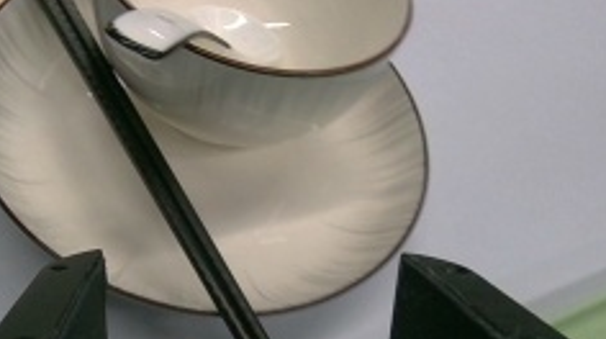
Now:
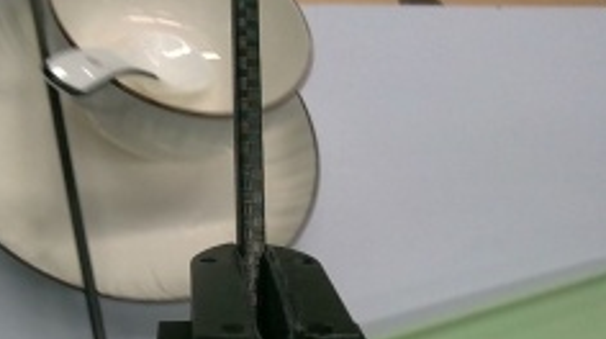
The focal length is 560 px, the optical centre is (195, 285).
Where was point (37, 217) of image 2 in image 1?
[107, 229]
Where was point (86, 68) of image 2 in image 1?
[154, 28]
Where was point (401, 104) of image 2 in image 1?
[489, 58]
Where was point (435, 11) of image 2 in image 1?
out of view
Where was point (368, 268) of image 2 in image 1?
[492, 247]
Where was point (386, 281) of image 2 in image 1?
[516, 260]
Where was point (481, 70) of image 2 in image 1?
[569, 12]
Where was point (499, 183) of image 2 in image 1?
out of view
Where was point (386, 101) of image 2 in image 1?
[471, 58]
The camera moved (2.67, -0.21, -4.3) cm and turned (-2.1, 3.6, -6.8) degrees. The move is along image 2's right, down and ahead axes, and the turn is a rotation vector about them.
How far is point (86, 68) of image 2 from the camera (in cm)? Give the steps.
Same point in image 1: (154, 28)
Lens distortion: small
Without the rotation = (154, 28) rotated by (2.1, -3.6, 6.8) degrees = (150, -4)
Disparity in y = -4 − 68 = -72 px
Pixels from centre = -4 − 285 = -289 px
Depth = (focal length × move down − pixels from centre × move ahead) / disparity = (560 × (-0.21) − (-289) × (-4.3)) / (-72) = (-117.6 − 1242.7) / (-72) = -1360.3 / (-72) = 18.9 cm
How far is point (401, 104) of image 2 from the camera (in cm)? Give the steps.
Same point in image 1: (489, 58)
Lens distortion: small
Without the rotation = (489, 58) rotated by (2.1, -3.6, 6.8) degrees = (475, 75)
Disparity in x = 475 − 401 = 74 px
Pixels from centre = 475 − 195 = 280 px
Depth = (focal length × move right − pixels from centre × move ahead) / disparity = (560 × 2.67 − 280 × (-4.3)) / 74 = (1495.2 − (-1204)) / 74 = 2699.2 / 74 = 36.5 cm
